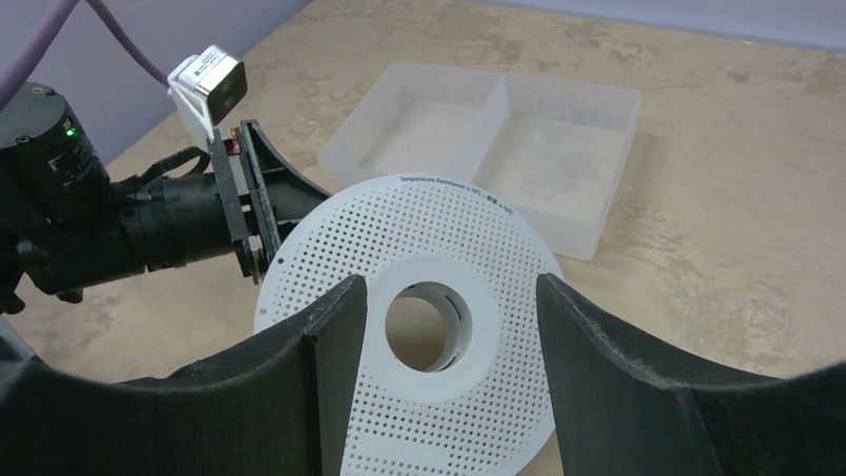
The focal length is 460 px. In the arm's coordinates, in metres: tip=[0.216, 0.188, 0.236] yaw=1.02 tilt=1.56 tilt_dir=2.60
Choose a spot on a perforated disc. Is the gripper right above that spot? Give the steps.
Perforated disc: pixel (421, 229)
Spot straight below the gripper: (505, 421)
Error right in the picture ~ -0.039 m
Error up in the picture ~ 0.103 m
Picture right, in the arm's axes = (cos(yaw), sin(yaw)) = (cos(1.02), sin(1.02)) = (0.523, 0.852)
Picture up, in the arm's axes = (-sin(yaw), cos(yaw)) = (-0.852, 0.523)
Move = error right * picture right + error up * picture up = -0.039 * (0.523, 0.852) + 0.103 * (-0.852, 0.523) = (-0.108, 0.021) m
Target = tip + move = (0.216, 0.188) + (-0.108, 0.021) = (0.108, 0.209) m
Length of the move = sqrt((-0.108)**2 + 0.021**2) = 0.110 m
Lined up (within 0.02 m)? 0.110 >= 0.02, so no
